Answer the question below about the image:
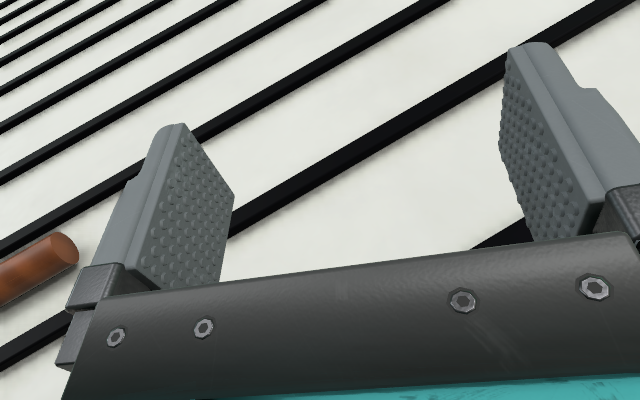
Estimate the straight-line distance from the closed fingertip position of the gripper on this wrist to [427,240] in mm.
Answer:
253

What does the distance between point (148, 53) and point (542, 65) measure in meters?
0.822

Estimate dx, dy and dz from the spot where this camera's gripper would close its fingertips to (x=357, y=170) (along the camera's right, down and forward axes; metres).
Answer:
(0.032, -0.011, 0.304)

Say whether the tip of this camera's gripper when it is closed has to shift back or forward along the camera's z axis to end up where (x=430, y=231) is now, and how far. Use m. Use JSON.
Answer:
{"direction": "forward", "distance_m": 0.234}

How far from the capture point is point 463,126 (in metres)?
0.423

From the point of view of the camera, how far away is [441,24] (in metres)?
0.538

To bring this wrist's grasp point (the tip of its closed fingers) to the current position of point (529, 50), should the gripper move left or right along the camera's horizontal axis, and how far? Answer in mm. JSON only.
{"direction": "right", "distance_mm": 44}

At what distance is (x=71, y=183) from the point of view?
1.953 feet

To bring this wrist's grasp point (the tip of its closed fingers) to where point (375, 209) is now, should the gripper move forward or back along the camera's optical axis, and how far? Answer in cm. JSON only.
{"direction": "forward", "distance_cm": 26.7}

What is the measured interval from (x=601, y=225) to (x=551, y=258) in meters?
0.023

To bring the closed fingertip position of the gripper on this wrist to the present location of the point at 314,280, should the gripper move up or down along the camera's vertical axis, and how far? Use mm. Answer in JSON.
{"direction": "down", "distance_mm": 35}

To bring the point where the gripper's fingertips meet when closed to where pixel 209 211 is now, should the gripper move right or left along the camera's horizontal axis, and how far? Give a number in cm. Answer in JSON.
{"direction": "left", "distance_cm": 4.4}

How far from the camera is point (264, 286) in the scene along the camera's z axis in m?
0.072

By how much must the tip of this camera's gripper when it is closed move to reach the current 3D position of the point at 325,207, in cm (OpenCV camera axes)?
(-0.3, 2.9, 28.8)

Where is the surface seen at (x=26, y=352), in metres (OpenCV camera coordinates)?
(-0.306, 0.159, 0.418)

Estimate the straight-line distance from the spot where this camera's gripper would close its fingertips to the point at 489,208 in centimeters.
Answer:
27.2

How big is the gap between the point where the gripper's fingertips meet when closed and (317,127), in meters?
0.372

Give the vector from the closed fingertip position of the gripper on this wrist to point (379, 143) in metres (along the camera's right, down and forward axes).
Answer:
(0.055, -0.040, 0.300)

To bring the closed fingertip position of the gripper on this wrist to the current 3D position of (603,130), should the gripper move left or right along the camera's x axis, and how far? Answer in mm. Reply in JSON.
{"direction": "right", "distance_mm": 48}

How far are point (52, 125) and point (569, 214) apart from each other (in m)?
0.849
